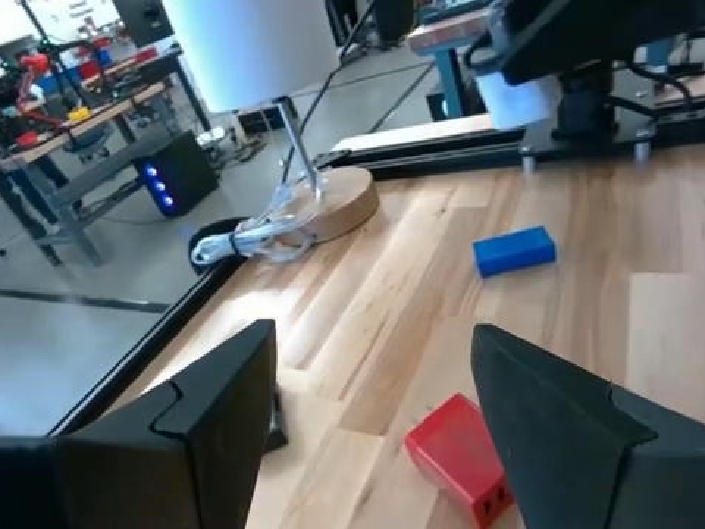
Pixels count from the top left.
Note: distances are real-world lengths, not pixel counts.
The distance separating the spot at pixel (649, 228) and the spot at pixel (682, 127) is roughly 151mm.
The spot at pixel (649, 228) has a depth from the camera of 398mm.
The distance separating the spot at pixel (163, 218) and the spot at pixel (395, 312) is roughly 3669mm.
The spot at pixel (682, 127) has a depth from the camera of 475mm.
In this image, the depth of the spot at pixel (232, 141) is roughly 4375mm.
The spot at pixel (601, 254) lies at roughly 390mm from the camera.
Out of the spot at pixel (163, 218) and the spot at pixel (395, 312), closest to the camera is the spot at pixel (395, 312).
The camera sees the spot at pixel (132, 224) at a depth of 3820mm.
